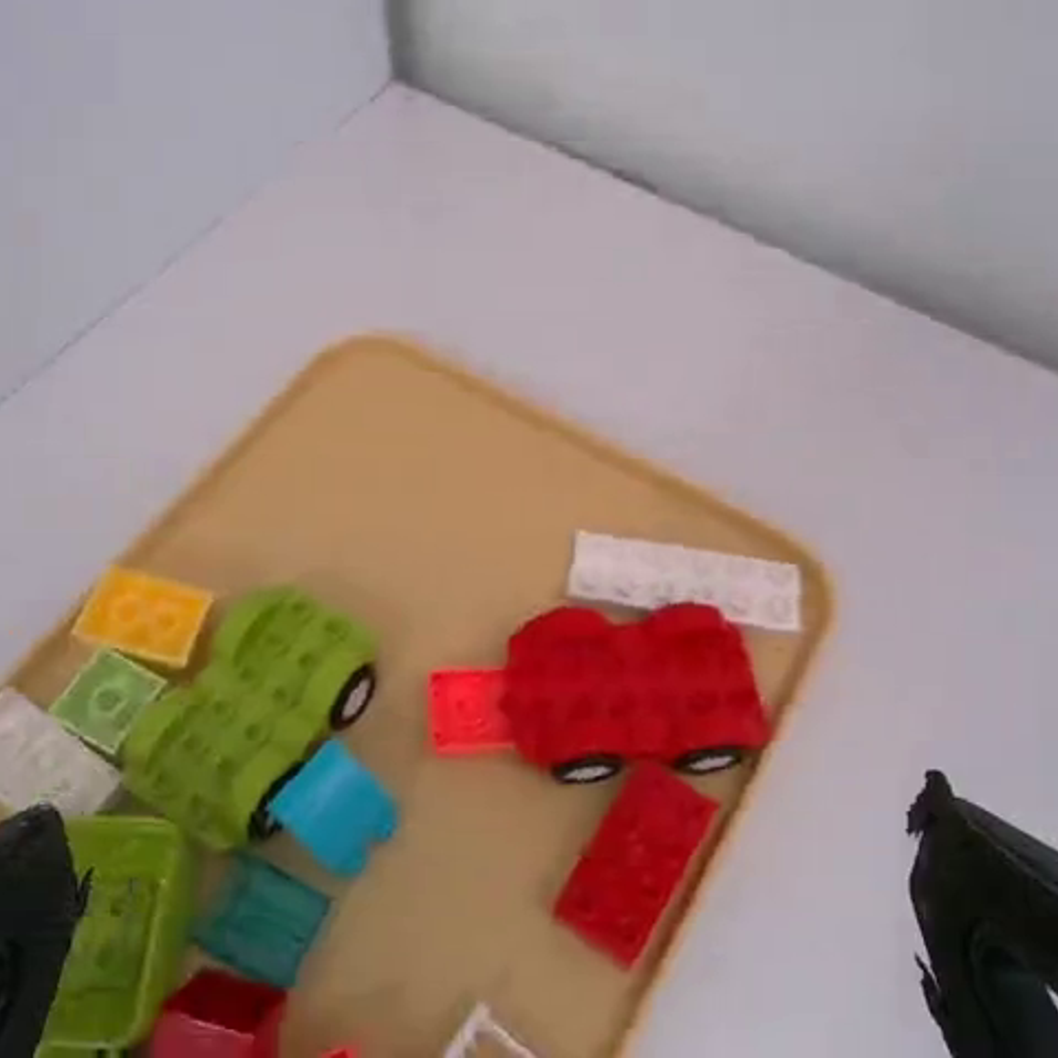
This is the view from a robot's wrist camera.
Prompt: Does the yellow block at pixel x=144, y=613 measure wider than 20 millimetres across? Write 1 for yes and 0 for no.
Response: 1

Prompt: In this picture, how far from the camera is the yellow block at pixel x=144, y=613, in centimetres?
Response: about 34 centimetres

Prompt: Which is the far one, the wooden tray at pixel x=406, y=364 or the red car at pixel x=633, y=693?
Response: the wooden tray

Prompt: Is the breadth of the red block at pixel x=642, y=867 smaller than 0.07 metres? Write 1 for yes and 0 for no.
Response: 1

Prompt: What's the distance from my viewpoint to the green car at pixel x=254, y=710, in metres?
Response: about 0.31 metres

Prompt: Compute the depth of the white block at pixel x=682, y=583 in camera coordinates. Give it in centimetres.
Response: about 36 centimetres

